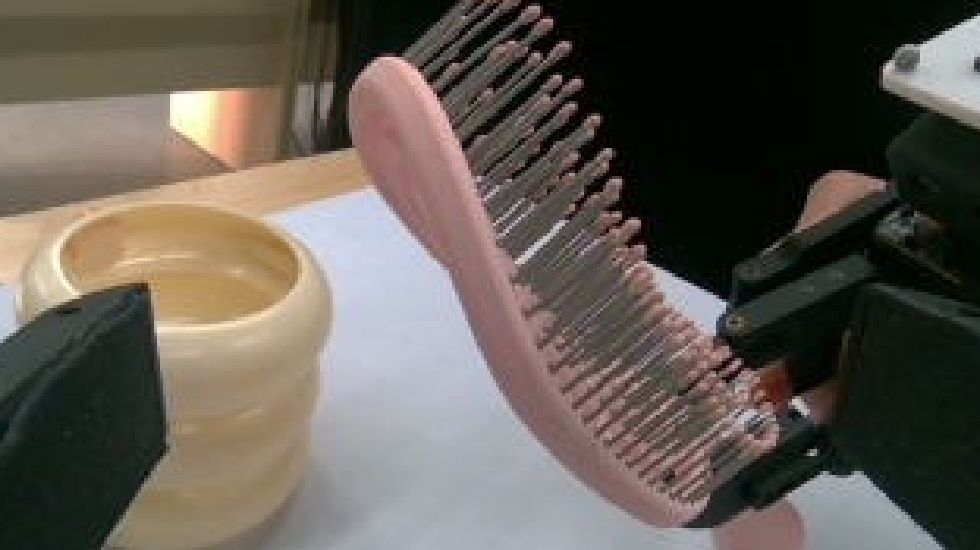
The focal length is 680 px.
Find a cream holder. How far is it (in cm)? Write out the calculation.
Pixel: (230, 275)
Edge pixels: (132, 204), (263, 521)
Size in pixels = √((263 − 132)² + (521 − 204)²) = 343 px
Physical size ≈ 12.8 cm
Distance from the camera = focal length × physical size / size in pixels = 680 × 12.8 / 343 = 25.4 cm
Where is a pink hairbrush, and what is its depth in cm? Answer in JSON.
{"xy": [632, 397], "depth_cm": 13.4}
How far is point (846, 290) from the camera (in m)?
0.20
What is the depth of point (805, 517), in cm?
33.5
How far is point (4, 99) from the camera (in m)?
1.38
